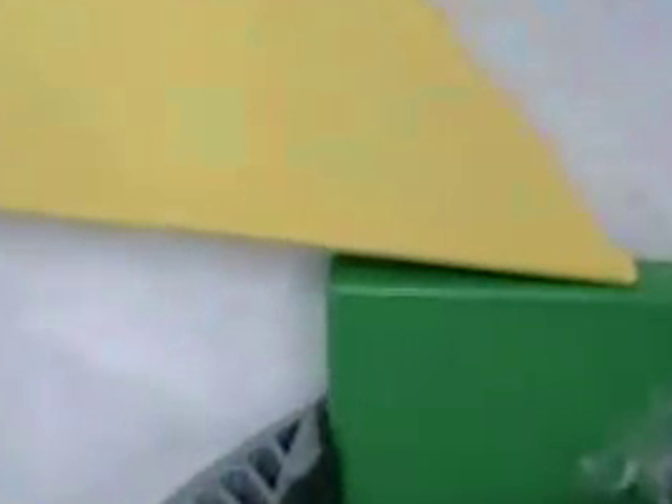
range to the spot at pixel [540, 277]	0.121 metres
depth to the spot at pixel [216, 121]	0.120 metres
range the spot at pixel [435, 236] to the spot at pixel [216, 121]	0.026 metres
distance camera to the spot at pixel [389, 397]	0.123 metres
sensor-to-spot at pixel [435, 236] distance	0.119 metres
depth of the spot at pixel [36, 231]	0.134 metres
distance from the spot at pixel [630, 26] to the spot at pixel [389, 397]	0.047 metres
